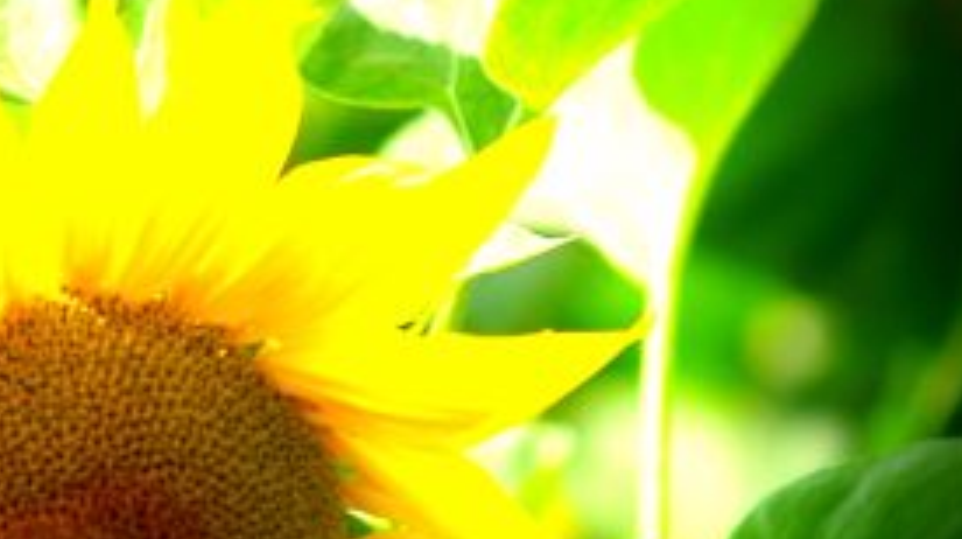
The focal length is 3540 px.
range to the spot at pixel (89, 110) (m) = 0.560
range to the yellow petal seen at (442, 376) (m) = 0.576
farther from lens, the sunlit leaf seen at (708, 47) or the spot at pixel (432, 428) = sunlit leaf seen at (708, 47)
